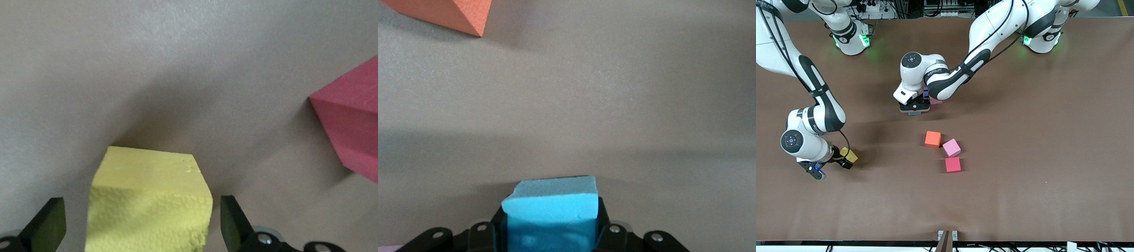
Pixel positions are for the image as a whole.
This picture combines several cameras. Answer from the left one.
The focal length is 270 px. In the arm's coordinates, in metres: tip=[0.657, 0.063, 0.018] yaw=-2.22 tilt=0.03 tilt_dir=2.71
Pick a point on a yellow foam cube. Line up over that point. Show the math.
Yellow foam cube: at (149, 214)
Spot straight below the gripper: (143, 199)
Gap right in the image ≈ 0.004 m
Gap up in the image ≈ 0.014 m (as if seen from straight overhead; perspective puts the point's pixel below the landing spot)
Image right, in the arm's axes = (cos(yaw), sin(yaw)) = (cos(-2.22), sin(-2.22)) = (-0.605, -0.797)
Image up, in the arm's axes = (-sin(yaw), cos(yaw)) = (0.797, -0.605)
Move = gap right × image right + gap up × image up = 0.004 × (-0.605, -0.797) + 0.014 × (0.797, -0.605) = (0.009, -0.012) m
Goal = tip + move = (0.657, 0.063) + (0.009, -0.012) = (0.666, 0.051) m
Distance to move = √(0.009² + (-0.012)²) = 0.015 m
Lined up before the move (within 0.02 m)? 0.015 < 0.02, so yes
